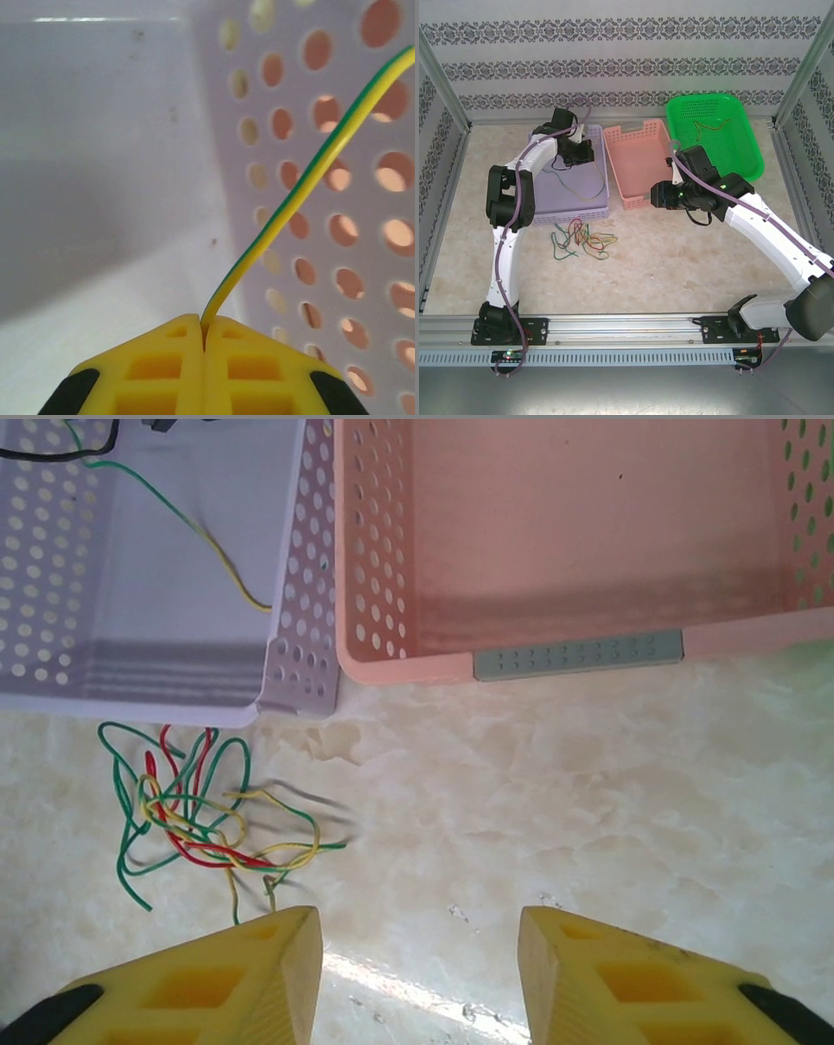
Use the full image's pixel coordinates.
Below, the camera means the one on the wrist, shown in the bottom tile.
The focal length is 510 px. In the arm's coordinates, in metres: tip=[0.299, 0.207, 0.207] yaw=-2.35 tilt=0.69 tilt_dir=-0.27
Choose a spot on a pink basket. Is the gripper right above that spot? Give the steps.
Pink basket: pixel (573, 653)
Where the gripper would land: (555, 849)
Gap right in the image ≈ 0.020 m
Gap up in the image ≈ 0.082 m
Image right, in the arm's axes = (cos(yaw), sin(yaw)) = (cos(-2.35), sin(-2.35)) = (-0.703, -0.711)
Image up, in the arm's axes = (-sin(yaw), cos(yaw)) = (0.711, -0.703)
Move = gap right * image right + gap up * image up = 0.020 * (-0.703, -0.711) + 0.082 * (0.711, -0.703) = (0.044, -0.072) m
Target = tip + move = (0.299, 0.207) + (0.044, -0.072) = (0.343, 0.135) m
Distance to move = sqrt(0.044^2 + (-0.072)^2) = 0.084 m
Lined up (within 0.02 m)? 0.084 >= 0.02, so no
